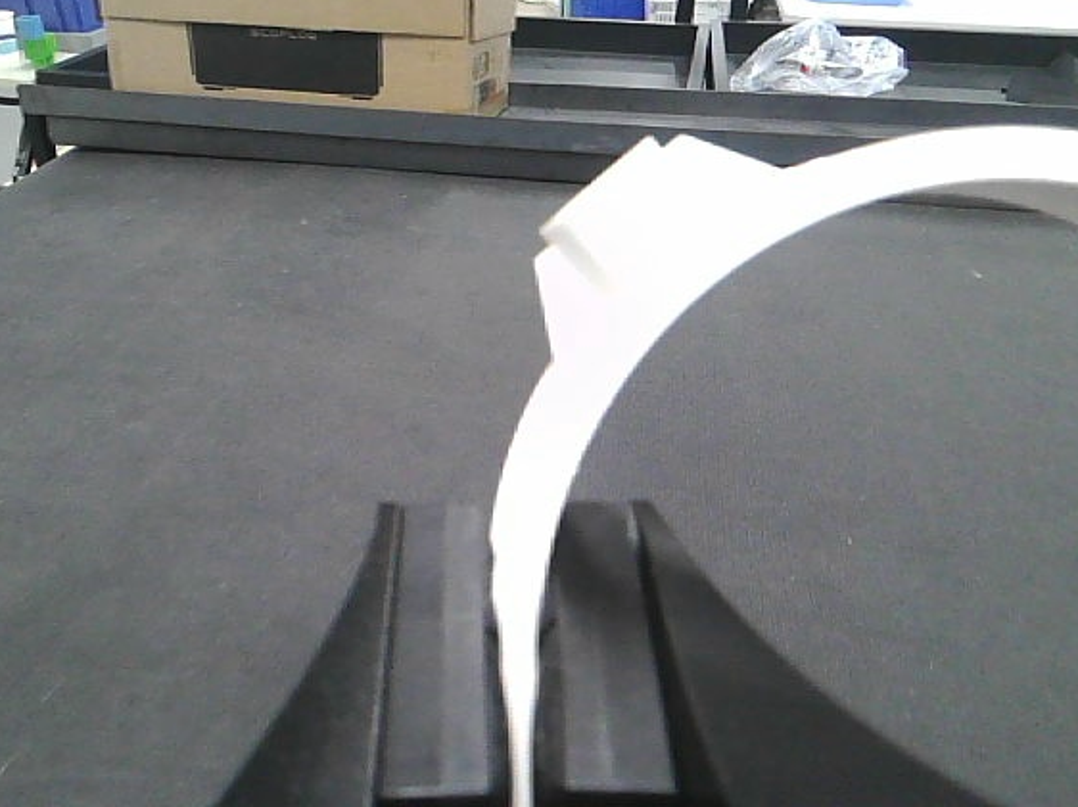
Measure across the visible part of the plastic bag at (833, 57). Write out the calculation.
Actual size ~ 28.0 cm
Edges: (753, 54), (905, 60)
Size in the image = sqrt((905 - 753)**2 + (60 - 54)**2) = 152 px
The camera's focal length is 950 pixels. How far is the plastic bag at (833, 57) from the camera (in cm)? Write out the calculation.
Depth = focal length * actual size / size in the image = 950 * 28.0 / 152 = 175.0 cm
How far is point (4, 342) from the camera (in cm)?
81.7
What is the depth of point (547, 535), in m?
0.10
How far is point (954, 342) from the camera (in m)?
0.83
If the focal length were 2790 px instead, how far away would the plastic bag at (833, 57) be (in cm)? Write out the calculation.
Depth = focal length * actual size / size in the image = 2790 * 28.0 / 152 = 513.9 cm
